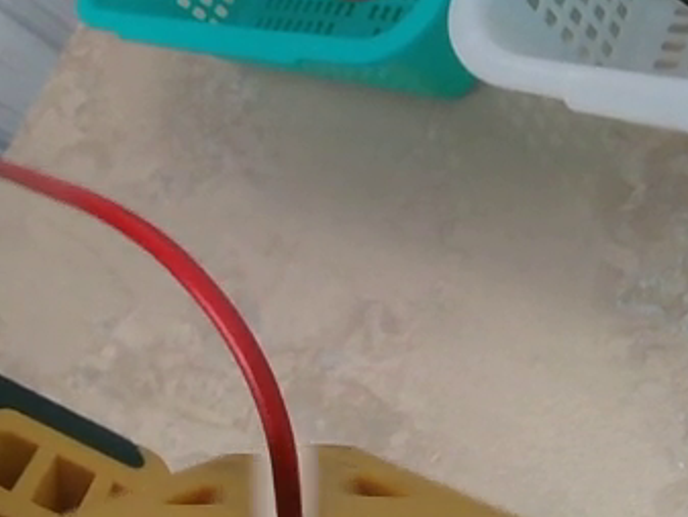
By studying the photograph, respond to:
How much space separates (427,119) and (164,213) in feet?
0.62

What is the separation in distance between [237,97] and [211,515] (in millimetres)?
469

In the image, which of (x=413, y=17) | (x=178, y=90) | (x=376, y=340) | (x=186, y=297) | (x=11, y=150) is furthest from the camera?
(x=11, y=150)

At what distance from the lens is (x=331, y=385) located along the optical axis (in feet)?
1.36

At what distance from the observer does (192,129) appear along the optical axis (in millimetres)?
536

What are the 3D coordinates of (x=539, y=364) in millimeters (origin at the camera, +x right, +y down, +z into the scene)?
(85, 46, 365)

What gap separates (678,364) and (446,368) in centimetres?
10.0

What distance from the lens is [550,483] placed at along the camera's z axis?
346 mm

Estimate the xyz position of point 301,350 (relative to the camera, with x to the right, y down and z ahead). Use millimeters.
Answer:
(-23, 48, 431)

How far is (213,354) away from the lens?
0.46 meters

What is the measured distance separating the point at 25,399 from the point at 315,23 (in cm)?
40.4

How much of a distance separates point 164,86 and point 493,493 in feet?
1.19

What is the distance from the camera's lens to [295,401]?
0.42 m

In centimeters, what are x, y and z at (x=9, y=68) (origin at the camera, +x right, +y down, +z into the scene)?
(-30.3, -17.1, 69.5)

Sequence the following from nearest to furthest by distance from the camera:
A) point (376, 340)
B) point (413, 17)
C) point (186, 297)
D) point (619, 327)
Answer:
point (413, 17)
point (619, 327)
point (376, 340)
point (186, 297)

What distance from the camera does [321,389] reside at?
16.39 inches

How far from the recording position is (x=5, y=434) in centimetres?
13.3

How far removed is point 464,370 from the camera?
1.251 ft

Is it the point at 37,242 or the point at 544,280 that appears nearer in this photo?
the point at 544,280

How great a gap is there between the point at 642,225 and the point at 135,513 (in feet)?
1.06

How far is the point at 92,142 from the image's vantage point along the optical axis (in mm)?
590

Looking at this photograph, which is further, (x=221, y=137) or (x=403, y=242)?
(x=221, y=137)

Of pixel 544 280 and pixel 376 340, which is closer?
pixel 544 280
